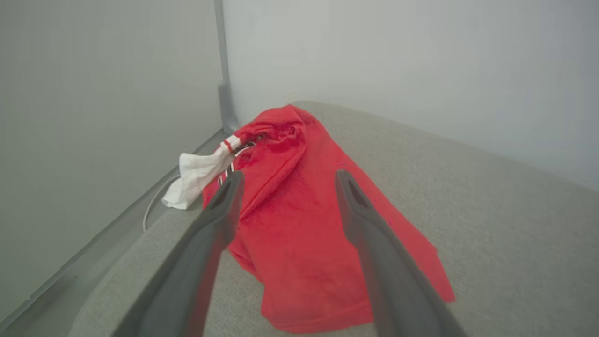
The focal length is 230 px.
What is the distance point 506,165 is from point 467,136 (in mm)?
183

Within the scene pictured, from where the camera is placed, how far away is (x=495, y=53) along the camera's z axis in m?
0.426

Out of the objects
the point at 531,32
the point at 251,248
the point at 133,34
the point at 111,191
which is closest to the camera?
the point at 251,248

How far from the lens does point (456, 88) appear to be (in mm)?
491

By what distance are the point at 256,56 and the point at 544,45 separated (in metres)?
0.653

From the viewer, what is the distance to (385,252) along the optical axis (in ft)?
0.213

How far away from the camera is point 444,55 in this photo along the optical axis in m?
0.468

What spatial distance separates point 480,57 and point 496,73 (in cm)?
4.6

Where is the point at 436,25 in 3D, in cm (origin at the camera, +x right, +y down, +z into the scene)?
(27.9, -27.2, 44.6)

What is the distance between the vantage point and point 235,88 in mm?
791

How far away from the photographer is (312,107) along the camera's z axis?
1.613 ft

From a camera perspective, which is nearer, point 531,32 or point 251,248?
point 251,248

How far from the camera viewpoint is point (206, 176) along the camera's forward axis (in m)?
0.253

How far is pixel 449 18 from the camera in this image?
0.431m

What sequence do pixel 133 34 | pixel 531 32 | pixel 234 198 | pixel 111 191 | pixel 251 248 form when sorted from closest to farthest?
pixel 234 198, pixel 251 248, pixel 531 32, pixel 133 34, pixel 111 191

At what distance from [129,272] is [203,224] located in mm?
229

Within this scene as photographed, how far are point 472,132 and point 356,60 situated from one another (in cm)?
32.2

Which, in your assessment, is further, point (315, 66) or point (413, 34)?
point (315, 66)

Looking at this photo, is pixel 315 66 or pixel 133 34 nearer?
pixel 133 34

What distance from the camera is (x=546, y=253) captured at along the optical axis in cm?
24.4

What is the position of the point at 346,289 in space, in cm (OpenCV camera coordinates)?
(4.1, 10.8, 19.0)

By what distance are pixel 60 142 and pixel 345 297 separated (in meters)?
0.547

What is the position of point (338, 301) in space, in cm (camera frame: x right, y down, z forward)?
(3.4, 11.8, 18.8)
